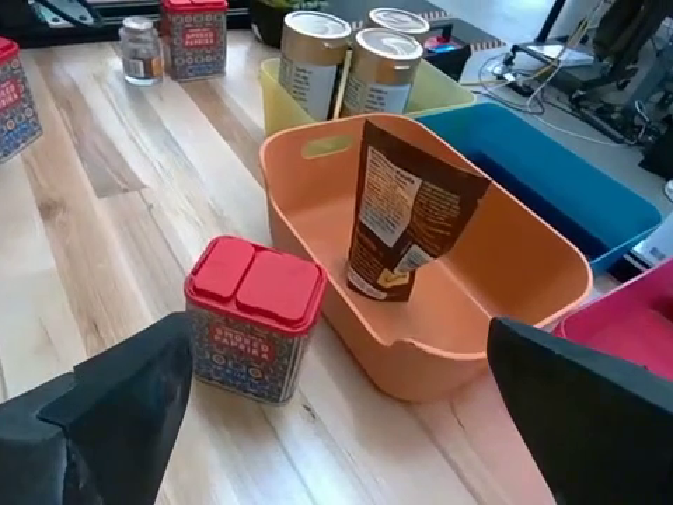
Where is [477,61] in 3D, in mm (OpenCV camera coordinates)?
(901, -1236, 3014)

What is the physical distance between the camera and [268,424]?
0.252 metres

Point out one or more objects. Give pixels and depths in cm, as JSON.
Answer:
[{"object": "dark brown pouch", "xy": [403, 211], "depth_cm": 28.2}, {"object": "small shaker", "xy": [139, 49], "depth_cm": 45.5}]

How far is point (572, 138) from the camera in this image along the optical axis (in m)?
2.506

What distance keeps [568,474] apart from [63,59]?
584mm

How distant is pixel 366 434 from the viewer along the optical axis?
261 mm

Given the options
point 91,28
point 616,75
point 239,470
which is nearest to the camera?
point 239,470

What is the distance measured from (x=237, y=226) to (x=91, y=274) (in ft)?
0.365

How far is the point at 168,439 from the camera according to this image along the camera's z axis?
87 mm

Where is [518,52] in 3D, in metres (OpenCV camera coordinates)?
(1.163, -1.291, 3.029)

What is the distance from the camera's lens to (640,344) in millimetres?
350

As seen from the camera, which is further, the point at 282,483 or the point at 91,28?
the point at 91,28

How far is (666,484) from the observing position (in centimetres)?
6.6

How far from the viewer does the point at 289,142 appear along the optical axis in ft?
1.062

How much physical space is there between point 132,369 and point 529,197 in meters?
0.438

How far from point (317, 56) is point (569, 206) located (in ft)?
0.846

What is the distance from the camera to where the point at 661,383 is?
0.075m

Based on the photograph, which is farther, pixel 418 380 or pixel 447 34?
pixel 447 34
